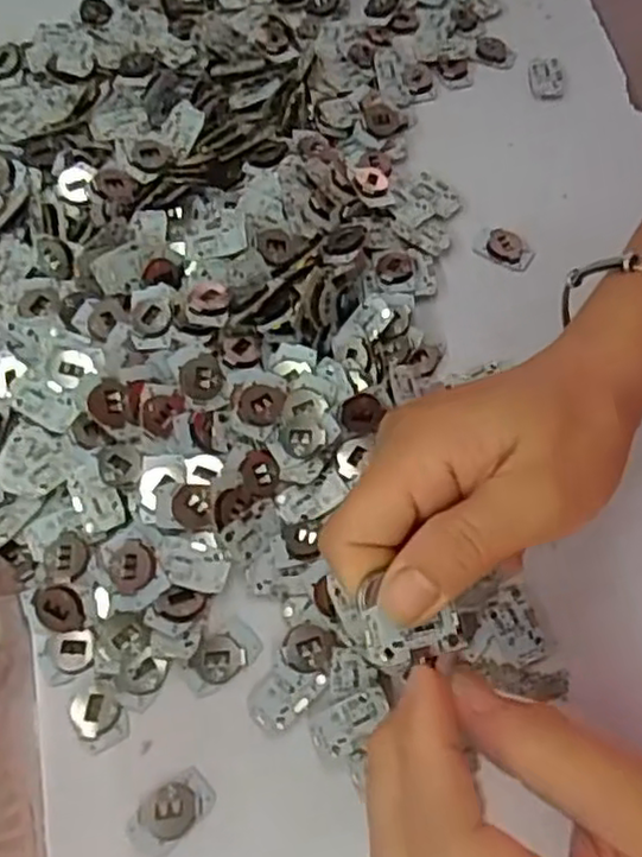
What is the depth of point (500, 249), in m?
0.39
